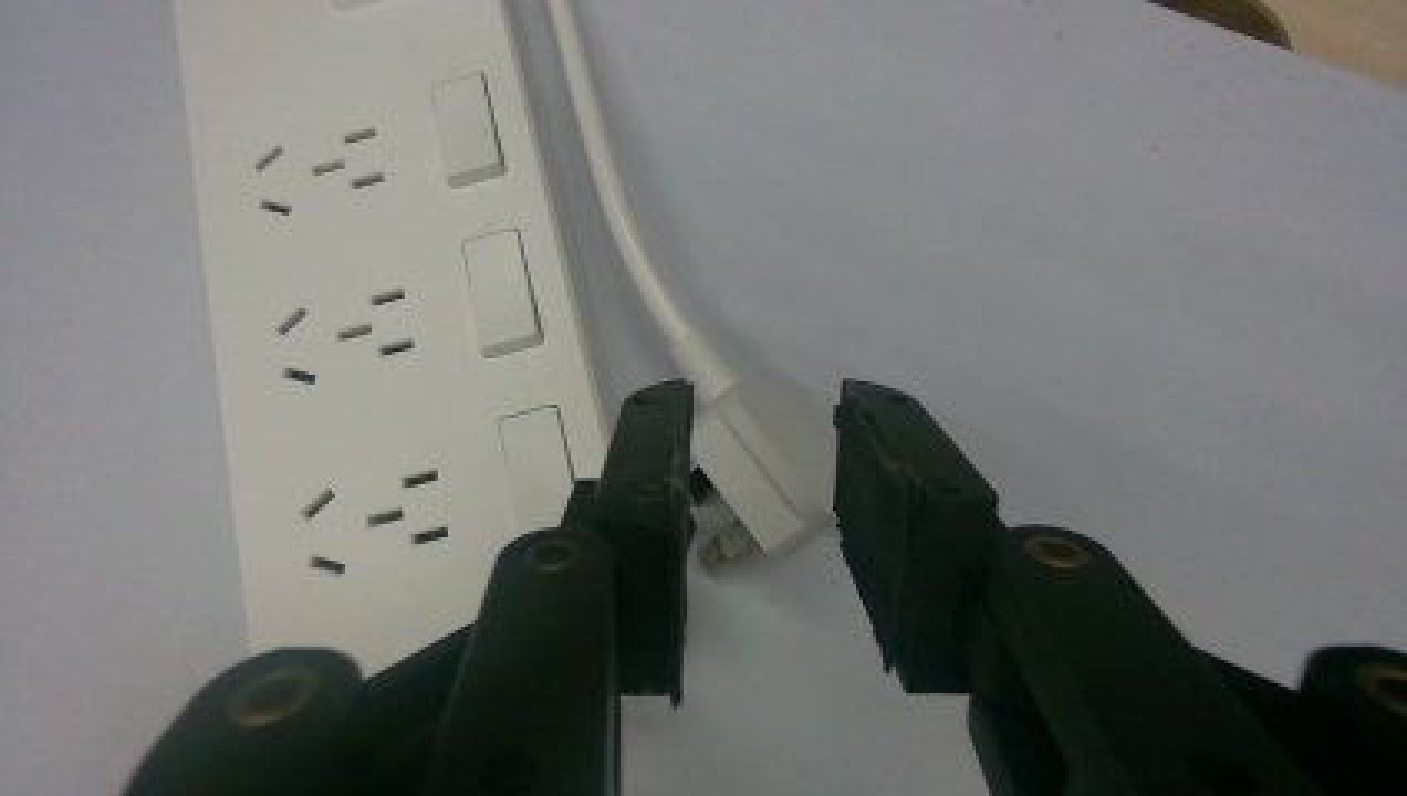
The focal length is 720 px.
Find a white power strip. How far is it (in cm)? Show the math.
Location: (416, 422)
Opposite edges: (217, 343), (577, 301)
Size in the image = √((577 - 217)² + (343 - 301)²) = 362 px
Real size ≈ 8.6 cm
Depth = focal length × real size / size in the image = 720 × 8.6 / 362 = 17.1 cm
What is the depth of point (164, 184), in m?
0.21
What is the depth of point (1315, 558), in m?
0.17
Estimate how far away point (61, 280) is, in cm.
20.1
